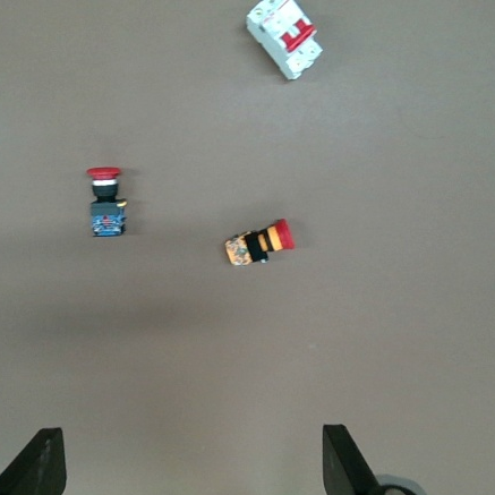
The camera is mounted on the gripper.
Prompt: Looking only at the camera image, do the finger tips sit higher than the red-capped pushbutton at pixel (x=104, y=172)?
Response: no

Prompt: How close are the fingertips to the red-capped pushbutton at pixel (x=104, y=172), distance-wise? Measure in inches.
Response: around 15.4 in

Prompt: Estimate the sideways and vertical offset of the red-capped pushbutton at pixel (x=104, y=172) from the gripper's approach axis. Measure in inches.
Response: left by 4.7 in and up by 5.3 in

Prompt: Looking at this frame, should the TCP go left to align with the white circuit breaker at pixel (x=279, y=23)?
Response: no

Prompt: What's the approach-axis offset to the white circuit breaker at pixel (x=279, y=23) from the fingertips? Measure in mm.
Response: around 289 mm

